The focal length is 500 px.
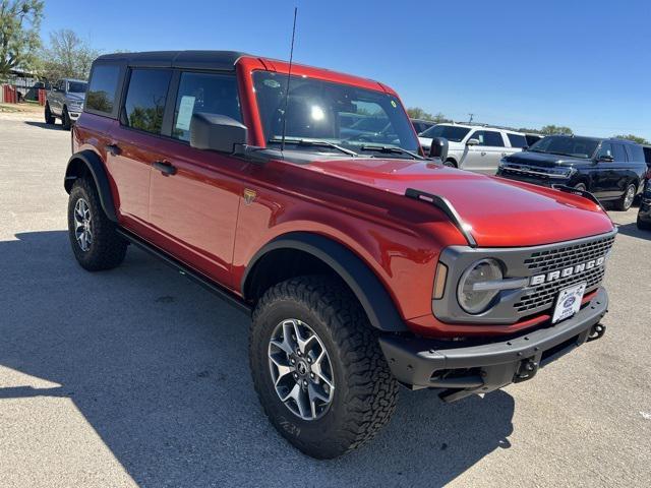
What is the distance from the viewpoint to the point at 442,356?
209cm

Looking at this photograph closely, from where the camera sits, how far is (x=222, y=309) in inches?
173

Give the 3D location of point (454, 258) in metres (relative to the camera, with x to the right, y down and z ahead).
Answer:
(0.52, 0.06, 2.04)

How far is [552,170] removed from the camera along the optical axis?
36.3ft

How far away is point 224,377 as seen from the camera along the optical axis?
3.30m

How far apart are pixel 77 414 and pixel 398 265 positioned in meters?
1.96

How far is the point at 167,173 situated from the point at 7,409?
176 centimetres

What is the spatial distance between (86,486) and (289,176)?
176cm

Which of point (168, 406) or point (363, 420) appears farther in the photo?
point (168, 406)

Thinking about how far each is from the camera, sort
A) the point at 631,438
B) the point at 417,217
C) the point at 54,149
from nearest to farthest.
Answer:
the point at 417,217 < the point at 631,438 < the point at 54,149

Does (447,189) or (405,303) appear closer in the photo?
(405,303)

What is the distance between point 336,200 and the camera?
2.47 meters

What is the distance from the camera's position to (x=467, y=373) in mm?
2260

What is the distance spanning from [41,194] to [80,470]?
276 inches

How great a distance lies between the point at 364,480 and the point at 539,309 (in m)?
1.21

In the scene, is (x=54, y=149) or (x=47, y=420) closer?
(x=47, y=420)

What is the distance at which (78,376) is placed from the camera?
3.12 metres

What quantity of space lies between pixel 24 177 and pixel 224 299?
8077mm

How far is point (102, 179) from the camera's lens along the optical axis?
4508 millimetres

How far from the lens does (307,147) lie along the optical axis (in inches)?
126

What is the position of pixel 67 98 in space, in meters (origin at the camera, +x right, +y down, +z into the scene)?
(-9.86, -5.58, 19.23)

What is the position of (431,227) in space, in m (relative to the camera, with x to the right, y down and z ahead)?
(0.45, -0.07, 2.12)

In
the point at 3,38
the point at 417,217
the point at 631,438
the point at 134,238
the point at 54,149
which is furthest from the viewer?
the point at 3,38
